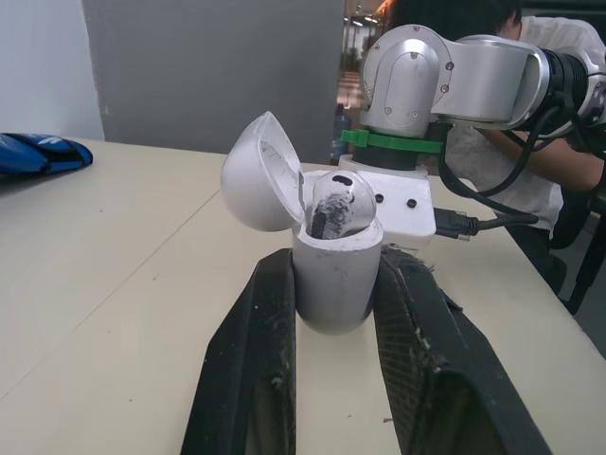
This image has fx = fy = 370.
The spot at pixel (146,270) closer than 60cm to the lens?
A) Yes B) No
A) Yes
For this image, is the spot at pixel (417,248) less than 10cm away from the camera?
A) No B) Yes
A) No
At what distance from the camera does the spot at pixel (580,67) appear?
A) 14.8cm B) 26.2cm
B) 26.2cm
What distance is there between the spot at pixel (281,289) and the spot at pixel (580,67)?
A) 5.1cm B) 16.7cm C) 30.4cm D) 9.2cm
C) 30.4cm
